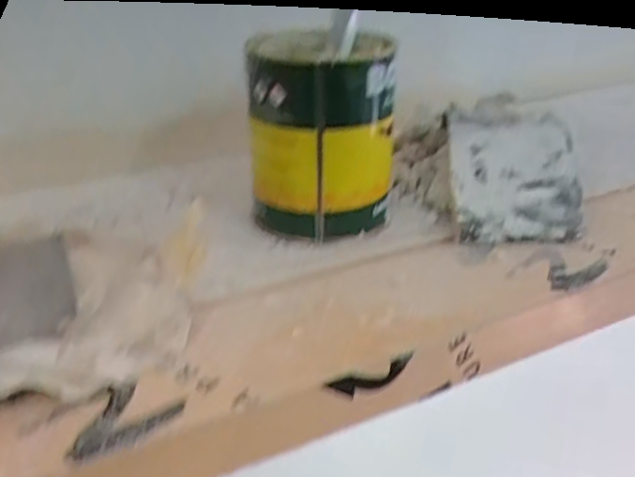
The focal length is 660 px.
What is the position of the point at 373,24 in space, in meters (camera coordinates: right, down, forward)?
(0.077, -0.292, 0.897)

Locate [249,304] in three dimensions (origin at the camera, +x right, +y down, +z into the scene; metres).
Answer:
(-0.042, 0.041, 0.402)

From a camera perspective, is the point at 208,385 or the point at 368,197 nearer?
the point at 208,385

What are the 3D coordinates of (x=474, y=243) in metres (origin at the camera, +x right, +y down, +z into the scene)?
(0.111, 0.004, 0.462)

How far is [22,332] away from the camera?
0.32m

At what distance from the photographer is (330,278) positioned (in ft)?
1.38

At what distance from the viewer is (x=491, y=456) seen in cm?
134.1

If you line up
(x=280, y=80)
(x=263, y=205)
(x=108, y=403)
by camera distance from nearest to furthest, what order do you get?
1. (x=108, y=403)
2. (x=280, y=80)
3. (x=263, y=205)

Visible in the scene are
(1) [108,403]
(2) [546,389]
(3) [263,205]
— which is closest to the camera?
(1) [108,403]

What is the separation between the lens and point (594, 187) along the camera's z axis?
578mm

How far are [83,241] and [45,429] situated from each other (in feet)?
0.51

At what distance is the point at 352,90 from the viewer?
1.379ft

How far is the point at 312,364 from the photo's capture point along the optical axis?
348 mm

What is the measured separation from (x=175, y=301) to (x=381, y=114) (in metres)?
0.18

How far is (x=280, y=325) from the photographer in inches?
14.90

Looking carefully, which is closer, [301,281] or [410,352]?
[410,352]

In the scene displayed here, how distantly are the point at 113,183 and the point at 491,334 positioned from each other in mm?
320

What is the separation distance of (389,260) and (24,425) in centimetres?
24.1

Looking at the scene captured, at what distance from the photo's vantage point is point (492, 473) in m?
1.37

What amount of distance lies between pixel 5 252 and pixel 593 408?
1141mm

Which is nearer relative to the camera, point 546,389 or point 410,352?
point 410,352

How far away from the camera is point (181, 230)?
404 millimetres

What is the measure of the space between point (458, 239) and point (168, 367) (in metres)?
0.22
